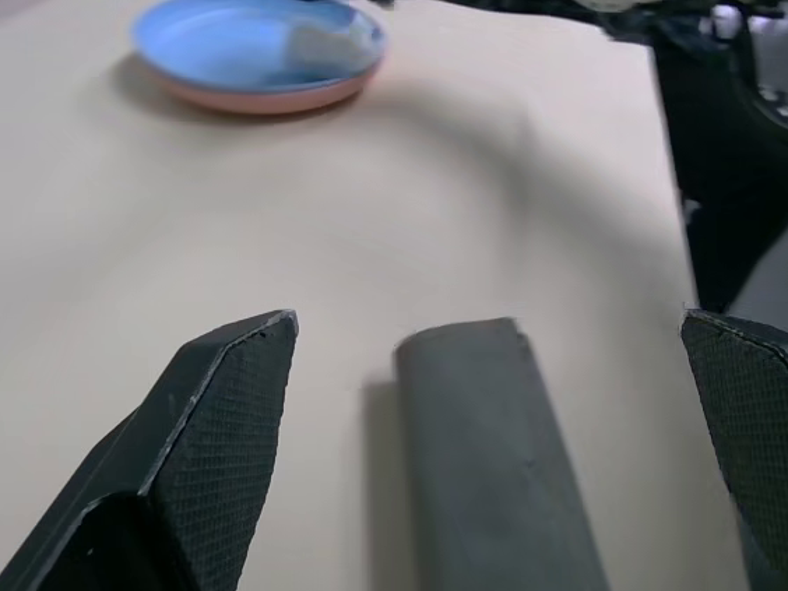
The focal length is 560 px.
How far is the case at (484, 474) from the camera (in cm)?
20.0
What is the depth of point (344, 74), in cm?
45.1
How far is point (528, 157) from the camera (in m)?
0.404
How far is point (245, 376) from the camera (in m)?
0.079
